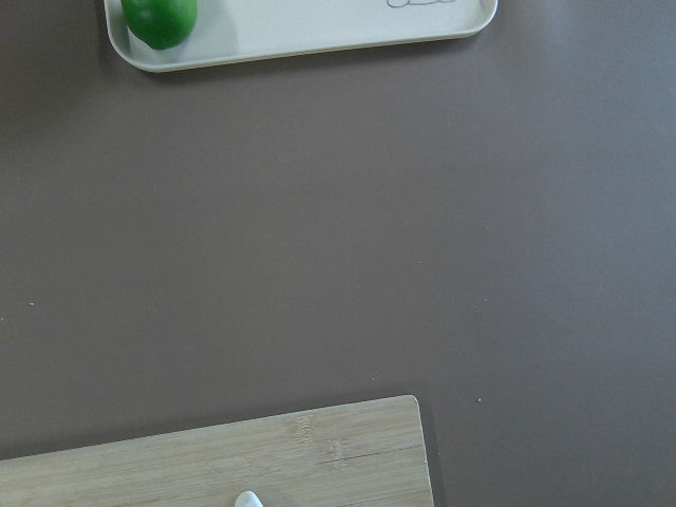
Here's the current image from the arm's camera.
the spot at (x=193, y=282) depth = 14.2 inches
the spot at (x=257, y=129) distance from lens = 14.9 inches
nearer item, the spot at (x=175, y=408) vs the spot at (x=473, y=61) = The spot at (x=175, y=408)
viewer distance to the spot at (x=505, y=334) = 14.9 inches
